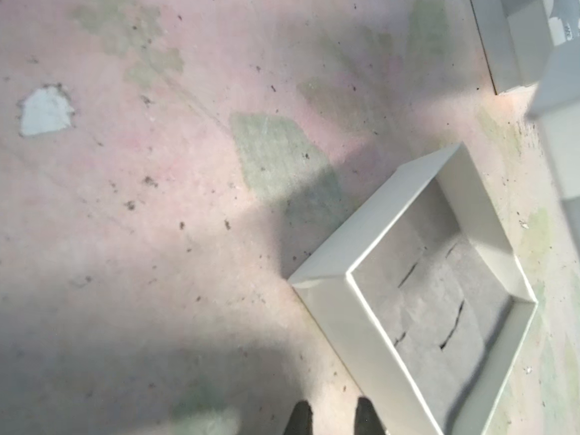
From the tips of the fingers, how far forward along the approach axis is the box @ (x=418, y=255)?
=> 53 millimetres
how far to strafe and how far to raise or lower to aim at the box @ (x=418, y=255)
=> right 35 millimetres and up 12 millimetres
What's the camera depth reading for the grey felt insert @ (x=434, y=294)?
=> 139 millimetres
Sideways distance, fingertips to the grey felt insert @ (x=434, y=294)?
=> right 42 millimetres
